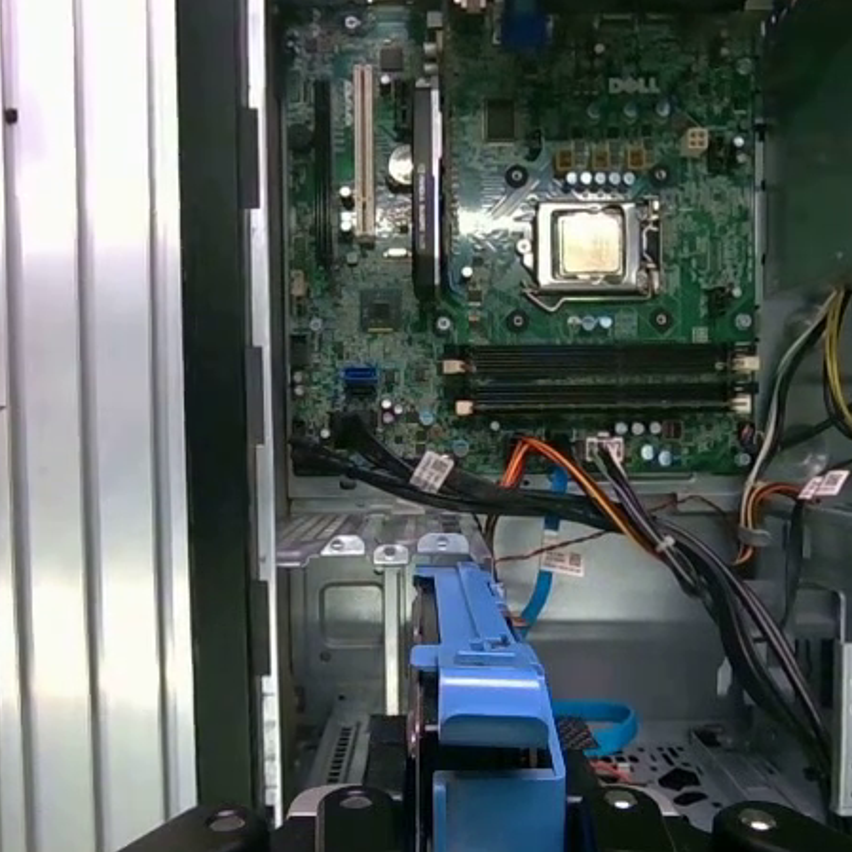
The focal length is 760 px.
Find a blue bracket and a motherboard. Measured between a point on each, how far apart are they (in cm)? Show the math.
Blue bracket: pixel (496, 820), depth: about 12.0 cm
Motherboard: pixel (520, 186), depth: about 39.5 cm
Difference across the image: about 20.6 cm
Depth difference = 39.5 - 12.0 = 27.5 cm
Straight-line distance = sqrt(difference across the image^2 + depth difference^2) = sqrt(20.6^2 + 27.5^2) = 34.4 cm
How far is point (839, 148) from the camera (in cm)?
33.1
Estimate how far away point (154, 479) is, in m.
0.419
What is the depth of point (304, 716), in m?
0.417
